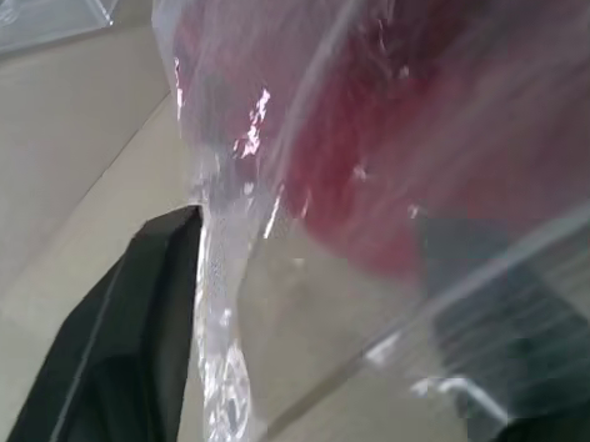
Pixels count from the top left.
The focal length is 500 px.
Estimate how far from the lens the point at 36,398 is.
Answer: 57 mm or so.
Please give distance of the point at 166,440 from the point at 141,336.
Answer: I'd say 18 mm.
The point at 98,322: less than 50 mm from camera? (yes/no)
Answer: no
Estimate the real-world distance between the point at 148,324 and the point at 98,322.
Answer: Close to 7 mm.
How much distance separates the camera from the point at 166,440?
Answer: Roughly 71 mm.
